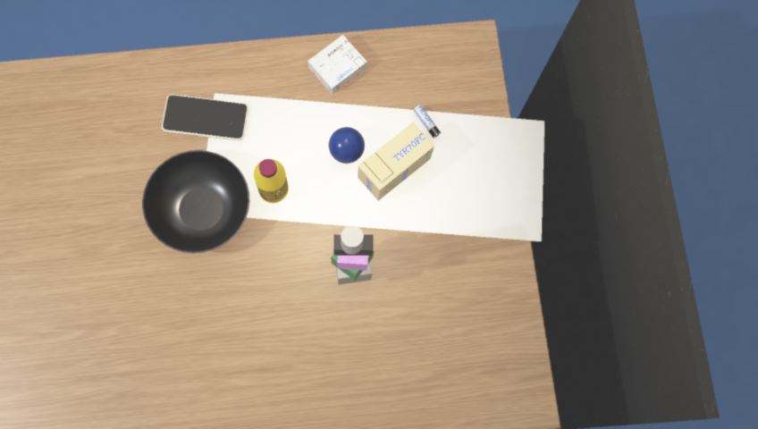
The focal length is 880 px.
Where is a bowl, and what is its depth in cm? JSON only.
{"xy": [196, 201], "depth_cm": 158.2}
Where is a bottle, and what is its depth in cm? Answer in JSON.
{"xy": [271, 180], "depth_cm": 149.2}
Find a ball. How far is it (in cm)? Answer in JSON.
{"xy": [346, 145], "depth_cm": 155.6}
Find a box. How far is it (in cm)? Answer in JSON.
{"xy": [337, 64], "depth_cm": 163.2}
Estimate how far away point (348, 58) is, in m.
1.636
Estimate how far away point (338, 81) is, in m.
1.623
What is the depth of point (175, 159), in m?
1.552
